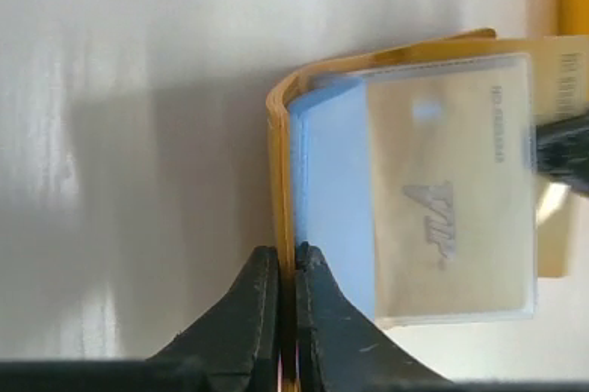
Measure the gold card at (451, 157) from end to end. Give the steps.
True size ≈ 7.9 cm
Edge pixels: (448, 64), (457, 316)
Size in pixels = √((457 - 448)² + (316 - 64)²) = 252 px
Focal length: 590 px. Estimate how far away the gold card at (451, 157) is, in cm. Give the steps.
Distance from the camera = focal length · true size / size in pixels = 590 · 7.9 / 252 = 18.5 cm
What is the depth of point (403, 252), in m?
0.185
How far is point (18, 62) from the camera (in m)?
0.130
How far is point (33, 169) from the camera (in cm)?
13.6
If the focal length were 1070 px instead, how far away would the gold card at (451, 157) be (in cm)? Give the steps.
Distance from the camera = focal length · true size / size in pixels = 1070 · 7.9 / 252 = 33.5 cm
